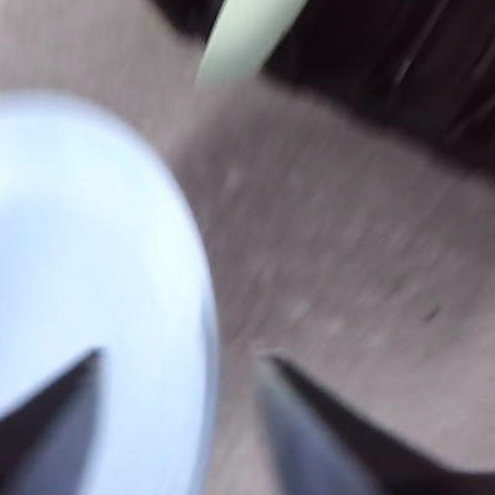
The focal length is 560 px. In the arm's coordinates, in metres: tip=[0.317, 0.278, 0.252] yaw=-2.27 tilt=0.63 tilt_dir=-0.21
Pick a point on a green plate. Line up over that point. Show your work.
Green plate: pixel (260, 10)
Spot straight below the gripper: (304, 355)
Gap right in the picture ≈ 0.003 m
Gap up in the picture ≈ 0.137 m
Picture right, in the arm's axes = (cos(yaw), sin(yaw)) = (cos(-2.27), sin(-2.27)) = (-0.644, -0.765)
Picture up, in the arm's axes = (-sin(yaw), cos(yaw)) = (0.765, -0.644)
Move = gap right × picture right + gap up × picture up = 0.003 × (-0.644, -0.765) + 0.137 × (0.765, -0.644) = (0.103, -0.091) m
New position = tip + move = (0.317, 0.278) + (0.103, -0.091) = (0.420, 0.187) m
Distance to move = √(0.103² + (-0.091)²) = 0.137 m
Lined up to begin with (within 0.02 m)? 0.137 ≥ 0.02, so no
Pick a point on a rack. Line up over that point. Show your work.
Rack: pixel (479, 66)
Spot straight below the gripper: (304, 355)
Gap right in the picture ≈ 0.103 m
Gap up in the picture ≈ 0.161 m
Picture right, in the arm's axes = (cos(yaw), sin(yaw)) = (cos(-2.27), sin(-2.27)) = (-0.644, -0.765)
Picture up, in the arm's axes = (-sin(yaw), cos(yaw)) = (0.765, -0.644)
Move = gap right × picture right + gap up × picture up = 0.103 × (-0.644, -0.765) + 0.161 × (0.765, -0.644) = (0.057, -0.182) m
New position = tip + move = (0.317, 0.278) + (0.057, -0.182) = (0.374, 0.096) m
Distance to move = √(0.057² + (-0.182)²) = 0.191 m
Lined up to begin with (within 0.02 m)? 0.191 ≥ 0.02, so no
